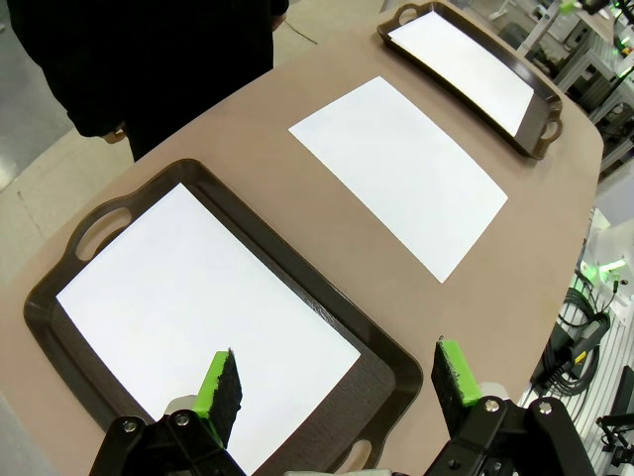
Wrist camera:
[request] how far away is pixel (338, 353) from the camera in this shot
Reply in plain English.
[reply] The distance from the camera to pixel (338, 353) is 38.2 centimetres.
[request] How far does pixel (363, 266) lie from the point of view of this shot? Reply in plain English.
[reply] The distance between the lens and pixel (363, 266) is 43.1 centimetres.
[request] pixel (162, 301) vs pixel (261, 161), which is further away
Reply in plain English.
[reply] Of pixel (162, 301) and pixel (261, 161), the more remote from the camera is pixel (261, 161).
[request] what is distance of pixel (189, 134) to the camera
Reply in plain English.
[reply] Pixel (189, 134) is at a depth of 45.1 centimetres.
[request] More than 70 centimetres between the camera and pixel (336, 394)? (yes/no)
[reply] No
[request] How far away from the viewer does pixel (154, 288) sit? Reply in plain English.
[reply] The z-distance from the camera to pixel (154, 288) is 36.8 centimetres.
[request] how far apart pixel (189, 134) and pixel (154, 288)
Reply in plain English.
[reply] distance from pixel (189, 134) to pixel (154, 288) is roughly 21.4 centimetres
